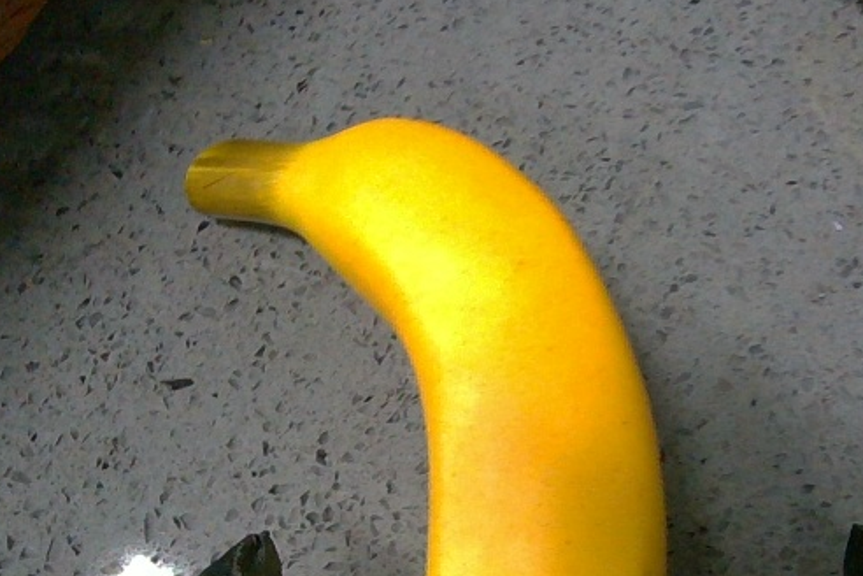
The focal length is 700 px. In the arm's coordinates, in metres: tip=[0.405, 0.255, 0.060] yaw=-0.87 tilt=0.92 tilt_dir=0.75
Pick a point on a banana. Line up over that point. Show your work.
Banana: at (518, 455)
Spot straight below the gripper: (538, 548)
Gap right in the picture ≈ -0.002 m
Gap up in the picture ≈ 0.013 m
Picture right, in the arm's axes = (cos(yaw), sin(yaw)) = (cos(-0.87), sin(-0.87)) = (0.645, -0.764)
Picture up, in the arm's axes = (-sin(yaw), cos(yaw)) = (0.764, 0.645)
Move = gap right × picture right + gap up × picture up = -0.002 × (0.645, -0.764) + 0.013 × (0.764, 0.645) = (0.009, 0.010) m
Target = tip + move = (0.405, 0.255) + (0.009, 0.010) = (0.414, 0.265) m
Length of the move = √(0.009² + 0.010²) = 0.013 m
Lined up to begin with (within 0.02 m)? 0.013 < 0.02, so yes
